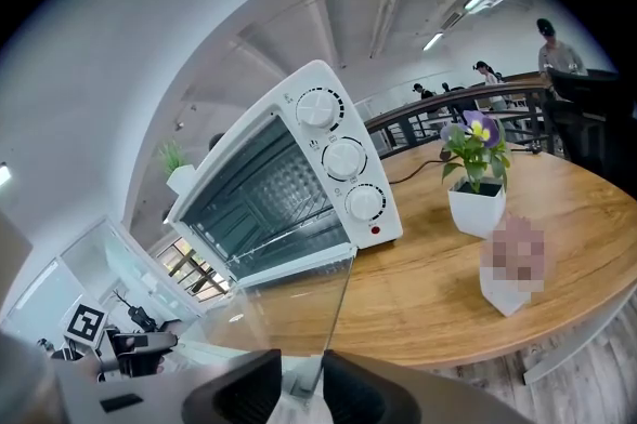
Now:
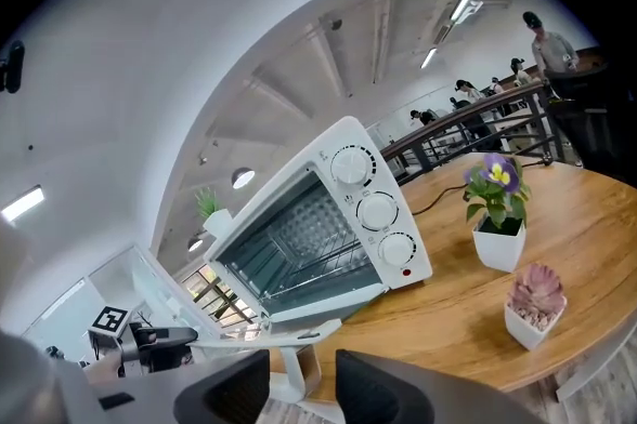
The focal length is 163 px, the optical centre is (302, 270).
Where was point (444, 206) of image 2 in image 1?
[423, 177]
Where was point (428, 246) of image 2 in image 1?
[401, 209]
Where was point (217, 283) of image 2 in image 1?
[192, 256]
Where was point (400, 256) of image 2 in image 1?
[368, 210]
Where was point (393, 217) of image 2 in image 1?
[361, 166]
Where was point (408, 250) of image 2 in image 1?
[377, 204]
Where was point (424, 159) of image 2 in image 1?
[410, 134]
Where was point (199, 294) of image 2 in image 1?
[175, 268]
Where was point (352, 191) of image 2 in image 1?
[318, 136]
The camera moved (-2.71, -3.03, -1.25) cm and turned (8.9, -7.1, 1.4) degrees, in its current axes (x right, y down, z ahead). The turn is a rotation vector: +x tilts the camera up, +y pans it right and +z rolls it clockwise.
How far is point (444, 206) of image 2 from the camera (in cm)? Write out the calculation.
Match in image 1: (423, 177)
Lens distortion: too large to triangulate
Depth by eye ≈ 36.0 cm
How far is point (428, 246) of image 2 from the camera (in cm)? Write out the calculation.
Match in image 1: (401, 209)
Lens distortion: too large to triangulate
Depth by eye ≈ 30.0 cm
